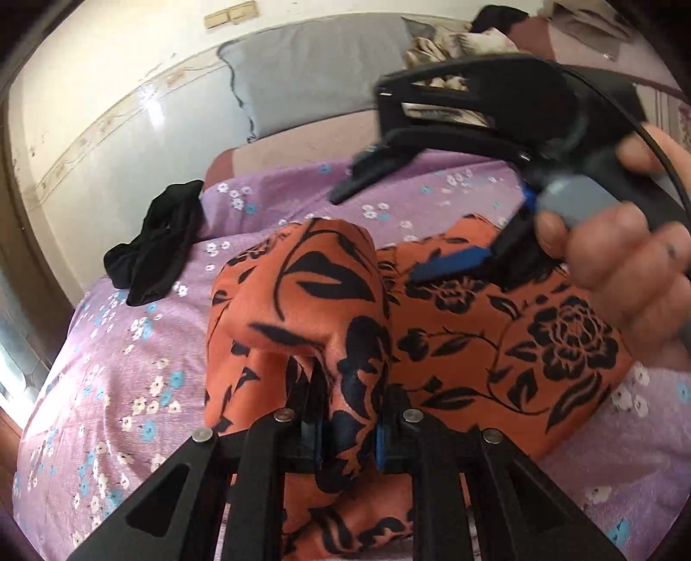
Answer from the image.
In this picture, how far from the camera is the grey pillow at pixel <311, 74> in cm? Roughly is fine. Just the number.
51
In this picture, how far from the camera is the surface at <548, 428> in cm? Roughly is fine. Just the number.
10
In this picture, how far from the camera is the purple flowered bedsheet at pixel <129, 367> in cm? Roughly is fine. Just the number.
26
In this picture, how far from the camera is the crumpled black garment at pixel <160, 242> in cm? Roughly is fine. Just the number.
44
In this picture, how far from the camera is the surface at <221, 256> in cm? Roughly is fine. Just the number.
45
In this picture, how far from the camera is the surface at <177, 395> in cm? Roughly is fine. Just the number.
21
